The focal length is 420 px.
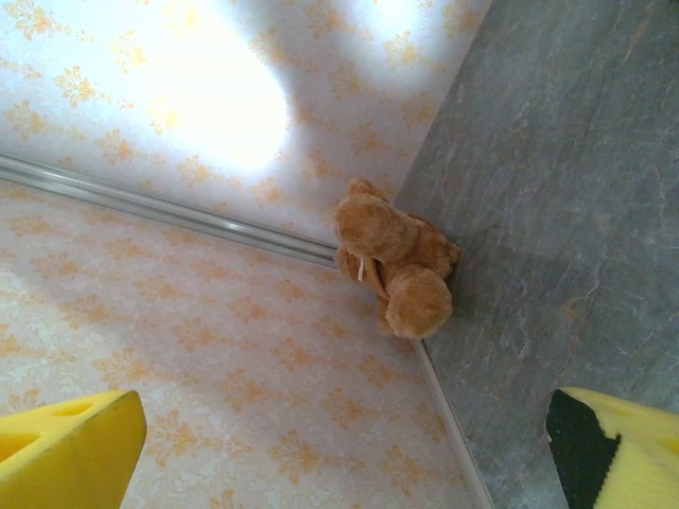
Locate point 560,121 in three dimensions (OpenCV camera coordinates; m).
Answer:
(0.222, -0.132, 0.407)

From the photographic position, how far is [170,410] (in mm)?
411

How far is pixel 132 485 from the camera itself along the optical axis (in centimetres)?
34.2

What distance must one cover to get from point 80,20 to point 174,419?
539 mm

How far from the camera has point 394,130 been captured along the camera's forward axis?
27.15 inches

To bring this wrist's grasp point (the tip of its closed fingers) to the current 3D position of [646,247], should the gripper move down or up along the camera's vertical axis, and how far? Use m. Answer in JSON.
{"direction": "up", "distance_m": 0.040}

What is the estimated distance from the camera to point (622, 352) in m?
0.291

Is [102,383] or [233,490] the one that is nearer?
[233,490]

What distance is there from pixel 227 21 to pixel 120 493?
2.079 feet

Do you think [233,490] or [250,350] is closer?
[233,490]

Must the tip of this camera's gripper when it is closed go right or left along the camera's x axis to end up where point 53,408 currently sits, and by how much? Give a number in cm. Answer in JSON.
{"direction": "left", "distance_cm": 5.8}

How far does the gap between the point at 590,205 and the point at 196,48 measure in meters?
0.545

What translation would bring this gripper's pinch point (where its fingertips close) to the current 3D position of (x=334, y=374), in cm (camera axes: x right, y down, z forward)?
(-0.1, 12.0, 44.7)

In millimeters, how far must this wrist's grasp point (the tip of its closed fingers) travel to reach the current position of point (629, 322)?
286

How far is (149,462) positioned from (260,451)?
102 mm

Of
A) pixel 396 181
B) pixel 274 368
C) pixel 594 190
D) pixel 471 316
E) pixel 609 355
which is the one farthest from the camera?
pixel 396 181

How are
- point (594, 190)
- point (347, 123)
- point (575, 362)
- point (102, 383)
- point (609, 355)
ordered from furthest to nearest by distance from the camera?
point (347, 123), point (102, 383), point (594, 190), point (575, 362), point (609, 355)

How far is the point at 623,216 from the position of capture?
317 millimetres

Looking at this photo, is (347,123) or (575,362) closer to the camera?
(575,362)

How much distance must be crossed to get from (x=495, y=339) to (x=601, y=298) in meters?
0.118

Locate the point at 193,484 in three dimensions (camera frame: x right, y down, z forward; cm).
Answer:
(-12.3, 20.0, 36.1)

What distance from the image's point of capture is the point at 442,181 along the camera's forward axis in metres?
0.601

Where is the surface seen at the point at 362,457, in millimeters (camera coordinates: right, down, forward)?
(30, 219, 449)

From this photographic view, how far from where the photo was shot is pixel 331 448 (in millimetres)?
445

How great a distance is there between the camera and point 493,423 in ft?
1.271

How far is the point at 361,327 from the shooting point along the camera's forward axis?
651mm

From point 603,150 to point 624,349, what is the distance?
0.552 ft
